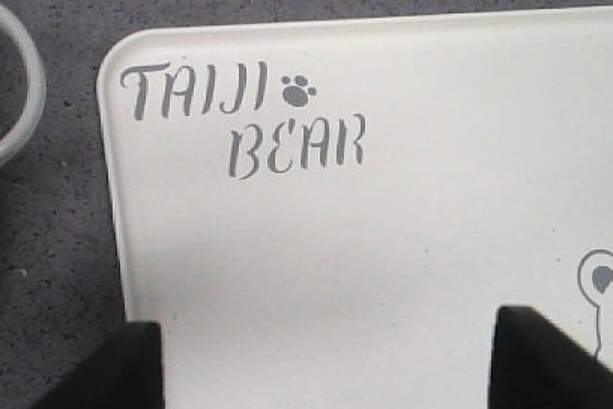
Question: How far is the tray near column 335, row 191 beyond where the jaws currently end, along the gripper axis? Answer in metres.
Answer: 0.269 metres

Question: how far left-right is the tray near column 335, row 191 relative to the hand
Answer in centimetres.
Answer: Right 1.2 centimetres

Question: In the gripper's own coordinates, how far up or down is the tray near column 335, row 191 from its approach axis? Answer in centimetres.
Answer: Down 8.4 centimetres

